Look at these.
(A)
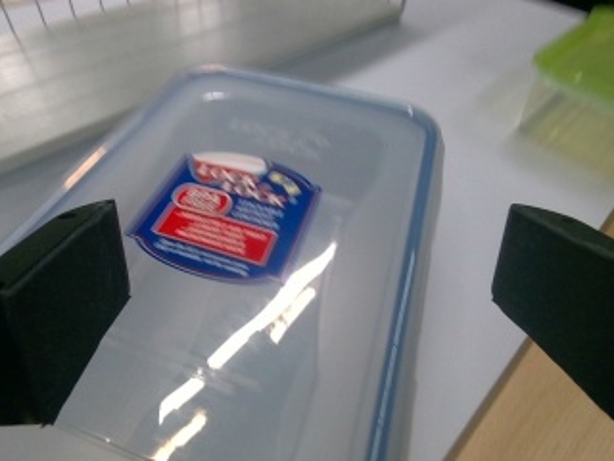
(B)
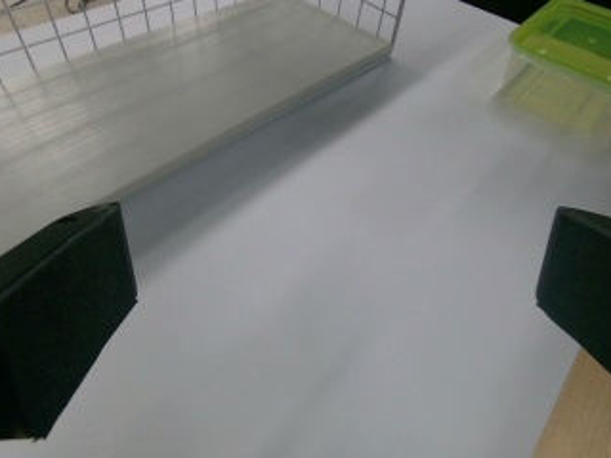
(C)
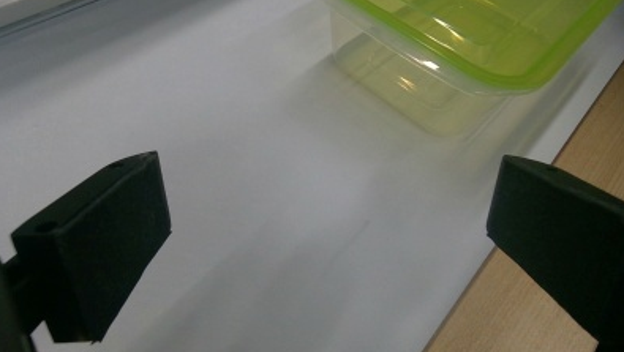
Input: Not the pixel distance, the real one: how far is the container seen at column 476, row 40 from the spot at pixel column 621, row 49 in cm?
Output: Approx. 10.4 cm
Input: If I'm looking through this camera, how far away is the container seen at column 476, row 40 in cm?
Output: Approx. 22.0 cm
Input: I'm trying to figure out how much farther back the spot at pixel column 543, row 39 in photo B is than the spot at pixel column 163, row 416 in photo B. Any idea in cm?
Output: Approx. 19.9 cm
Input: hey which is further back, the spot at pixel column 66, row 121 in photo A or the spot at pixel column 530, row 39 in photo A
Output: The spot at pixel column 530, row 39 in photo A
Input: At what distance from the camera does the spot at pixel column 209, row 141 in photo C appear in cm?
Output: Approx. 16.0 cm
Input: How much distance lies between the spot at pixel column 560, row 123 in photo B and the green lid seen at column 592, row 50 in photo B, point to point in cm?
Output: Approx. 10.4 cm
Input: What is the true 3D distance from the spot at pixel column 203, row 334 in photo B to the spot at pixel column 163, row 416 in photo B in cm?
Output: Approx. 4.1 cm
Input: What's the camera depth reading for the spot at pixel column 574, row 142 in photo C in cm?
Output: Approx. 20.1 cm
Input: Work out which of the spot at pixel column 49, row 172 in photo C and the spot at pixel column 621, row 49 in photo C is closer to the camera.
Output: The spot at pixel column 49, row 172 in photo C
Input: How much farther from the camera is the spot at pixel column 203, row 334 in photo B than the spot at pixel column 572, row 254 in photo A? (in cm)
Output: 13.1 cm
